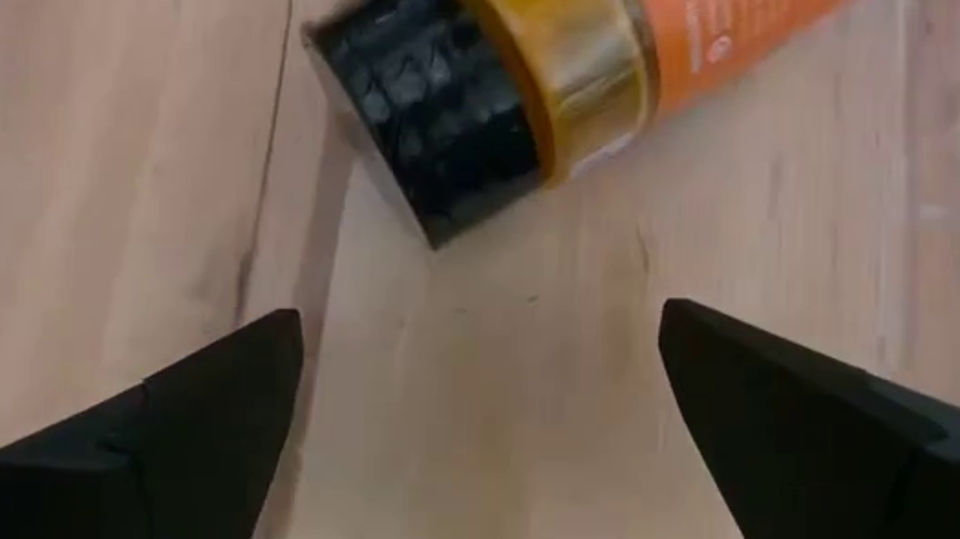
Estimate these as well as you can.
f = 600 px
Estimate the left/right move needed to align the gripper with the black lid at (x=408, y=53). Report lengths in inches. Left: 0.5 inches.
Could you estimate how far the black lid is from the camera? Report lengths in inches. 3.3 inches.
